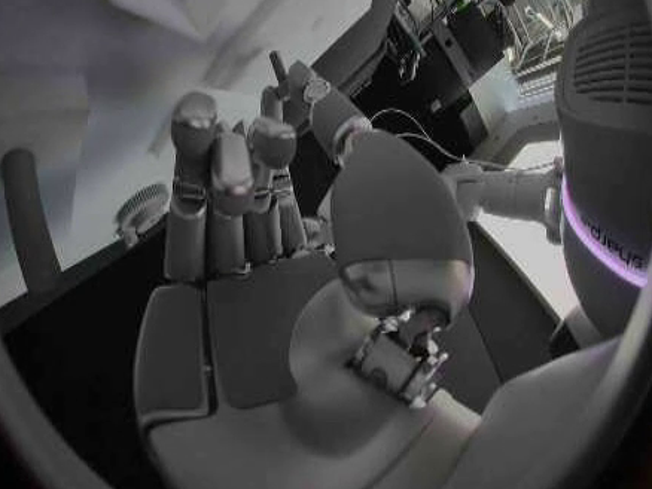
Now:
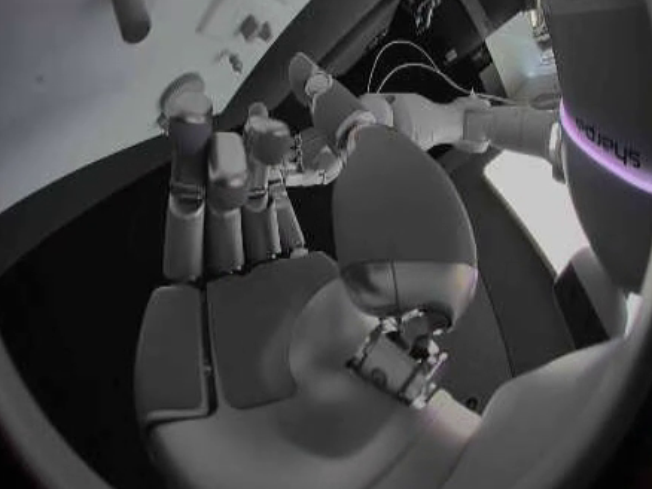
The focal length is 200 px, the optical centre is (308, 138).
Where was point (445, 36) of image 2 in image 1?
[430, 85]
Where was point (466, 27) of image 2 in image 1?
[450, 77]
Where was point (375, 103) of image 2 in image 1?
hidden
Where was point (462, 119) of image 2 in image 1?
[454, 187]
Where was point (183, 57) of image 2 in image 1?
[141, 176]
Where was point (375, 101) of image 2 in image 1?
hidden
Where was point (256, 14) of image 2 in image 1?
[228, 115]
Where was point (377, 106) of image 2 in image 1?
hidden
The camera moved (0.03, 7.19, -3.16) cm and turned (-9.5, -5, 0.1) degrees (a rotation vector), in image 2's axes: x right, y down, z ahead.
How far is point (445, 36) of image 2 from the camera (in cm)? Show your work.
Same point in image 1: (430, 85)
Lens distortion: too large to triangulate
Depth ~ 97.3 cm
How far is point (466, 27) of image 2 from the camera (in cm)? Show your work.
Same point in image 1: (450, 77)
Lens distortion: too large to triangulate
Depth ~ 85.0 cm
